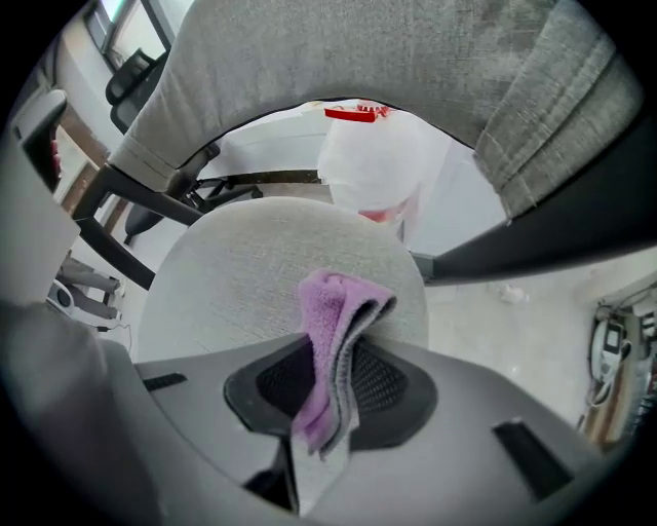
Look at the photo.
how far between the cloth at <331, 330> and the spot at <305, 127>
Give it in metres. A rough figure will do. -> 0.80 m
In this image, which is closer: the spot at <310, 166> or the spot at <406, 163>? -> The spot at <406, 163>, by the look of it.
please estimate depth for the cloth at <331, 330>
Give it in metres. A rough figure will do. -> Estimated at 0.09 m.
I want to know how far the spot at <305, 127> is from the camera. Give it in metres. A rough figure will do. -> Around 0.57 m.
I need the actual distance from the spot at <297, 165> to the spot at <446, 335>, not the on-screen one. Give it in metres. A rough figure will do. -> They're about 1.04 m apart.
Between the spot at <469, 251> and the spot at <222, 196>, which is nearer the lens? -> the spot at <469, 251>
